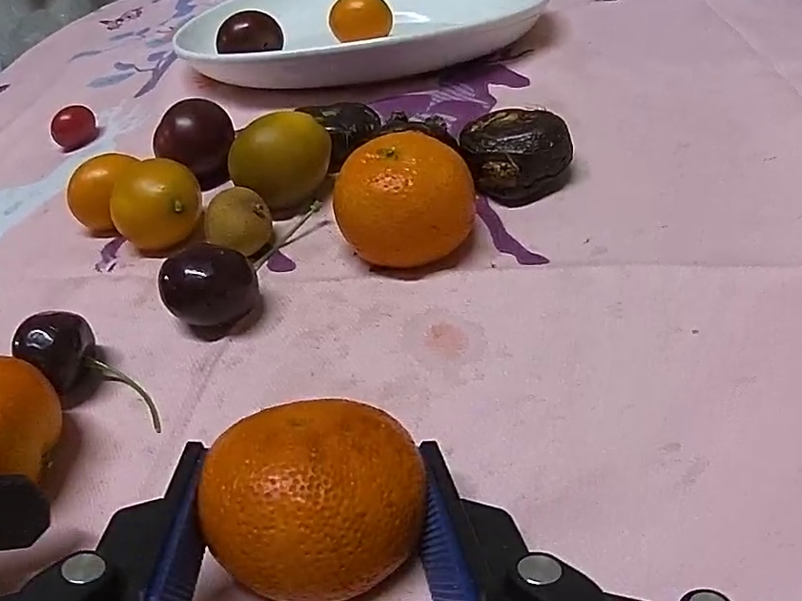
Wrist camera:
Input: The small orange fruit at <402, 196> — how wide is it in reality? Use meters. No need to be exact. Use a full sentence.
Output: In reality, the small orange fruit at <402, 196> is 0.04 meters wide.
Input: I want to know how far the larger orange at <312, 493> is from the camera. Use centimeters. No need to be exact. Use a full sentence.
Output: Seen from the camera, the larger orange at <312, 493> lies at a depth of 9 centimeters.
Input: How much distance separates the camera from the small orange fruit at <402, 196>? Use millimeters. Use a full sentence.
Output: The small orange fruit at <402, 196> has a depth from the camera of 169 millimeters.
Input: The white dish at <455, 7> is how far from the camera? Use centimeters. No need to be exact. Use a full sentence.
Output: The camera sees the white dish at <455, 7> at a depth of 38 centimeters.
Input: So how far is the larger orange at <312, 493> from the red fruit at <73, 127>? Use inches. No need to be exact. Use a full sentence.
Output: distance from the larger orange at <312, 493> to the red fruit at <73, 127> is roughly 13 inches
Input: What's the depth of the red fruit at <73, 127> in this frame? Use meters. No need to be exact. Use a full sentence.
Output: The distance from the camera to the red fruit at <73, 127> is 0.35 meters.
